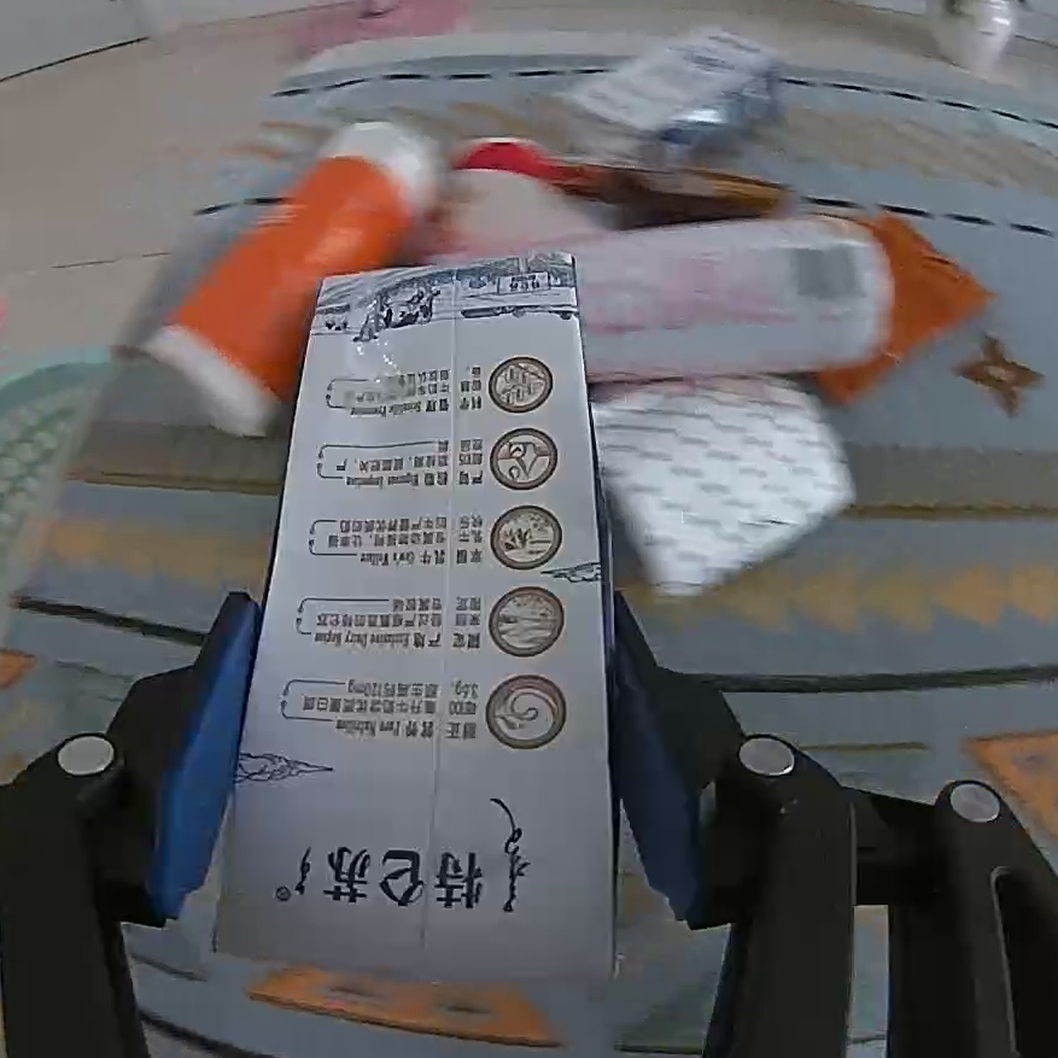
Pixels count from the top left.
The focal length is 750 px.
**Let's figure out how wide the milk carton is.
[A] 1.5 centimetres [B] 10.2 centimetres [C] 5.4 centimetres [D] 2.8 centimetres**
C

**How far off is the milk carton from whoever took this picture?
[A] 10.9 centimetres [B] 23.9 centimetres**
A

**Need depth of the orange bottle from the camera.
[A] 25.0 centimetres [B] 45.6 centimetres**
A

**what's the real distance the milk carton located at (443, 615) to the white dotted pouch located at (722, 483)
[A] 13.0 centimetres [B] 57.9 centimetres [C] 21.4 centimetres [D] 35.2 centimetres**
A

